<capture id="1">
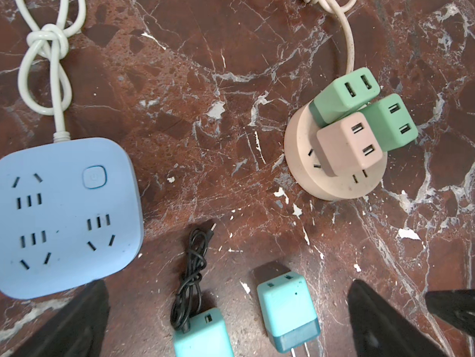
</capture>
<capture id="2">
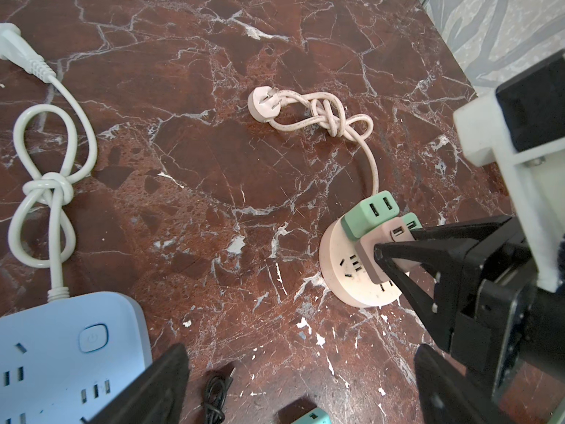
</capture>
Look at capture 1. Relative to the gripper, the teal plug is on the right.
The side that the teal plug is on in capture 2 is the right.
